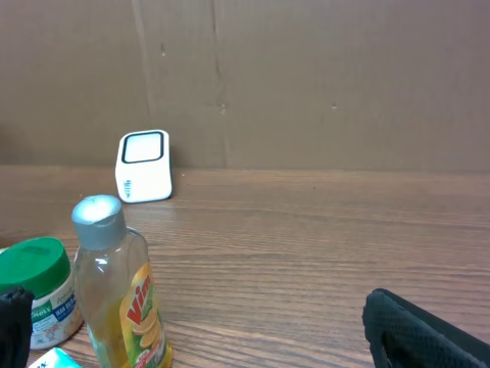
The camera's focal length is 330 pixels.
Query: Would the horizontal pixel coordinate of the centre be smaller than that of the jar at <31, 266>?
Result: No
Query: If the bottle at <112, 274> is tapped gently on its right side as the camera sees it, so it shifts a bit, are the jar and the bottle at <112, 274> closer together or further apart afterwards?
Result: Closer together
